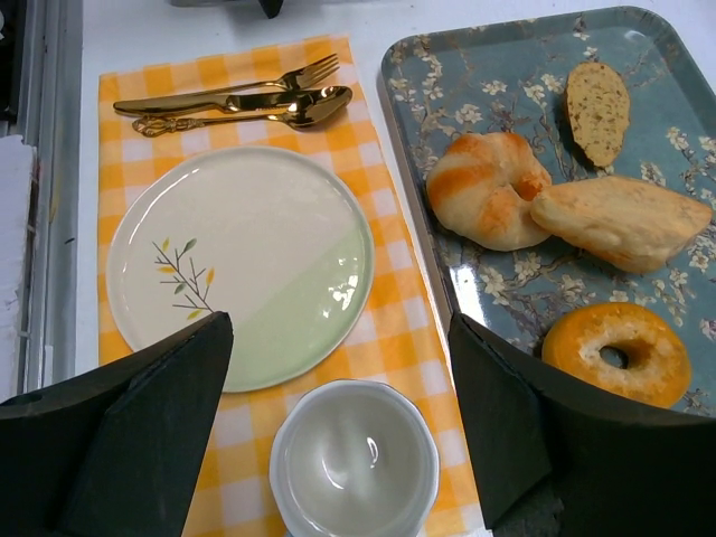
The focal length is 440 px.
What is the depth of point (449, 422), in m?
0.311
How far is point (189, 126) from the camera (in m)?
0.405
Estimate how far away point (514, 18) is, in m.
0.465
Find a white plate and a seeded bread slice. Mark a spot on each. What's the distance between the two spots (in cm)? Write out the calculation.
White plate: at (270, 237), depth ~ 36.1 cm
Seeded bread slice: at (597, 95), depth ~ 39.4 cm
Gap across the image ~ 31.9 cm
Depth gap = 39.4 - 36.1 = 3.3 cm
Total distance = sqrt(gap across the image**2 + depth gap**2) = sqrt(31.9**2 + 3.3**2) = 32.1 cm
